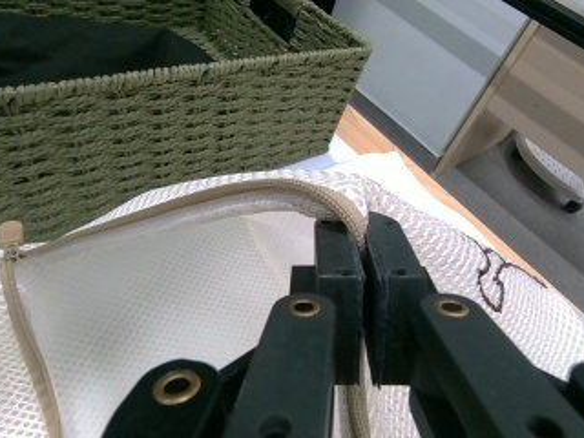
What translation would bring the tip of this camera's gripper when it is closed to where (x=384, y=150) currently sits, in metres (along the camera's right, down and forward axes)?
(0.099, -0.092, 0.376)

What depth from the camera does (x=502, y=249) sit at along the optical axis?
0.395 m

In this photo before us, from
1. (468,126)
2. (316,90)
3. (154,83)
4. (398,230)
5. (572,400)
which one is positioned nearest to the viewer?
(572,400)

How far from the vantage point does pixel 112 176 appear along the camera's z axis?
266mm

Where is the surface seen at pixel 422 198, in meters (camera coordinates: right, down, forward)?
(0.134, -0.022, 0.400)

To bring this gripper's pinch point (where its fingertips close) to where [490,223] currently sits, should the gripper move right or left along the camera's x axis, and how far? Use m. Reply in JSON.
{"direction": "right", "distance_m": 0.719}

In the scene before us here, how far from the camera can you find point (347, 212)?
10.4 centimetres

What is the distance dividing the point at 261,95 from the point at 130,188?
116 mm

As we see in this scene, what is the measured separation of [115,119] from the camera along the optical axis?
0.782 feet

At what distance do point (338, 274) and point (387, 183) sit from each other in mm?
338

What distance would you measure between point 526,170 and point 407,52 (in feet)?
2.647

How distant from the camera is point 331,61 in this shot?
1.039 ft

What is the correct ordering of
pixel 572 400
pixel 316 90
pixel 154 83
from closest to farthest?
pixel 572 400 < pixel 154 83 < pixel 316 90

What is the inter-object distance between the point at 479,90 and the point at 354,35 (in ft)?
3.777

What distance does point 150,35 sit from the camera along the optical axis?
1.109ft

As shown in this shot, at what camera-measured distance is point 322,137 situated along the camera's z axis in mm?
393

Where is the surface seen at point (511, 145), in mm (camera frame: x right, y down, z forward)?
(1067, -359, 1849)

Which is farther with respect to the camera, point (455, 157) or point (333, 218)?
point (455, 157)

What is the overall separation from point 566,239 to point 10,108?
1757 mm

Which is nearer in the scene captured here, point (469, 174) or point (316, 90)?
point (316, 90)

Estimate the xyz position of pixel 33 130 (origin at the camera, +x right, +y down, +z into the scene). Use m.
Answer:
(-0.134, -0.046, 0.214)

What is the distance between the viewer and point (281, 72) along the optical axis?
293mm

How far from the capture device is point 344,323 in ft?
0.263

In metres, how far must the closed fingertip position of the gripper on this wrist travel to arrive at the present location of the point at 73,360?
0.170

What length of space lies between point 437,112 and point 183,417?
61.23 inches

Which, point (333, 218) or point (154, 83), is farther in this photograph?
point (154, 83)

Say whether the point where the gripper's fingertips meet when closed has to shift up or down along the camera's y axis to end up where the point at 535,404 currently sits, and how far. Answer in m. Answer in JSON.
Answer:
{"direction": "down", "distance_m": 0.017}
